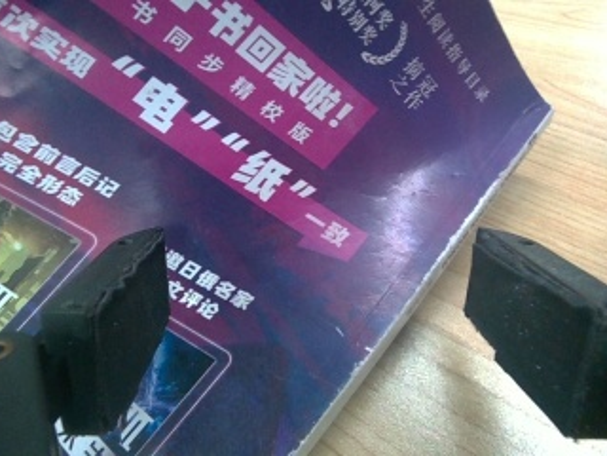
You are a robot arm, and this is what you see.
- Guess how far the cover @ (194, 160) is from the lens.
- 114 mm.
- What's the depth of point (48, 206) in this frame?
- 104 mm.
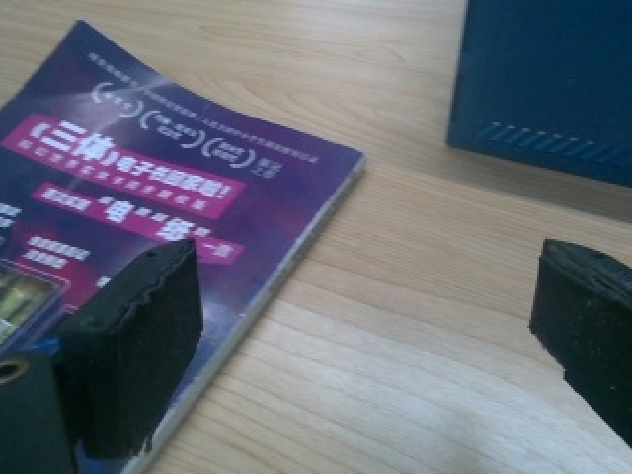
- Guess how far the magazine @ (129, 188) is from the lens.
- 207 mm.
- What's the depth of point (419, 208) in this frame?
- 191 mm.
